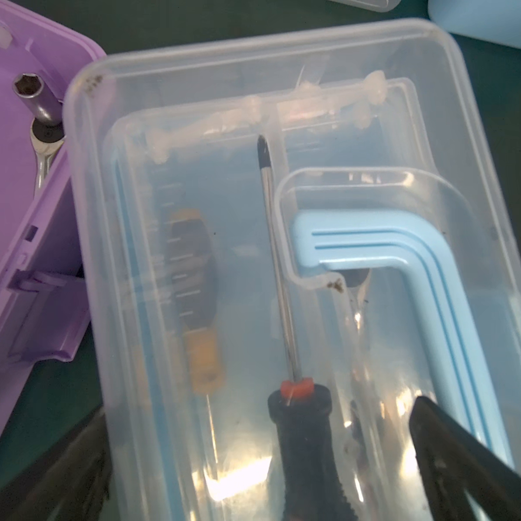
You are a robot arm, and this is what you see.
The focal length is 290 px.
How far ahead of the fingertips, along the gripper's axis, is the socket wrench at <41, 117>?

About 138 millimetres.

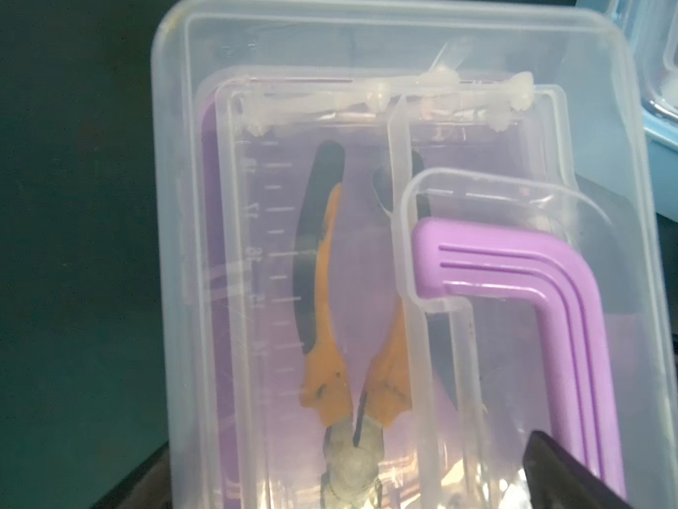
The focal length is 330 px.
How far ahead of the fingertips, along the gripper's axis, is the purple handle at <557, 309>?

About 5 millimetres.

